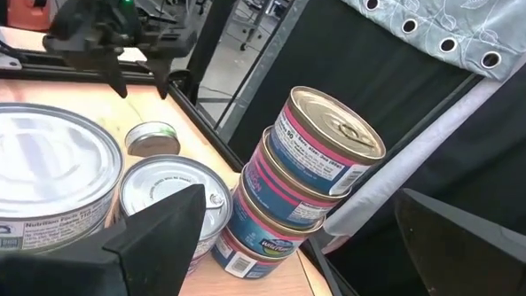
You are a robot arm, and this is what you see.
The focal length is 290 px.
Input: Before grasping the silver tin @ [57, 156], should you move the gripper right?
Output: No.
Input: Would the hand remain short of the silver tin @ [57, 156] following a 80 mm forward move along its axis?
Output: No.
